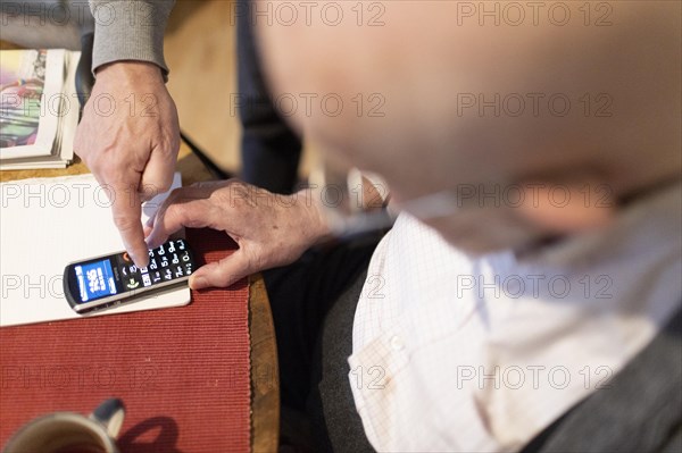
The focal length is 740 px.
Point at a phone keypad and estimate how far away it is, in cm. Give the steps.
Location: (158, 266)
Endpoints: (123, 278), (189, 254)
Apparent size = √((189 - 123)² + (278 - 254)²) = 70 px
Physical size ≈ 6.4 cm
Distance = focal length × physical size / apparent size = 740 × 6.4 / 70 = 67.7 cm
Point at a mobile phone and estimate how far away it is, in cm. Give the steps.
Location: (126, 277)
Endpoints: (64, 292), (193, 260)
Apparent size = √((193 - 64)² + (292 - 260)²) = 133 px
Physical size ≈ 12.0 cm
Distance = focal length × physical size / apparent size = 740 × 12.0 / 133 = 66.8 cm
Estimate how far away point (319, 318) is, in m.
0.82
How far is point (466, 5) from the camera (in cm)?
38.9
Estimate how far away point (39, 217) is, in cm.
70.0
